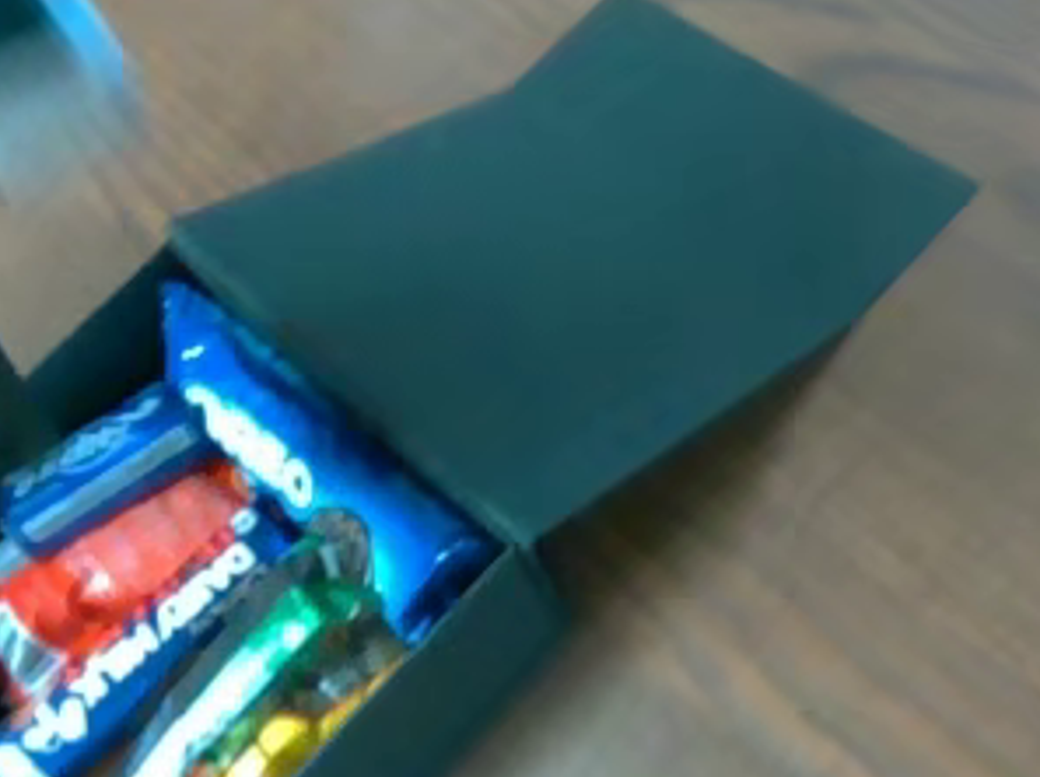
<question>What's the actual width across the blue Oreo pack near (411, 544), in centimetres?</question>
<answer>Approximately 3.6 centimetres.</answer>
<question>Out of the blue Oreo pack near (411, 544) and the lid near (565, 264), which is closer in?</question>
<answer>The blue Oreo pack is in front.</answer>
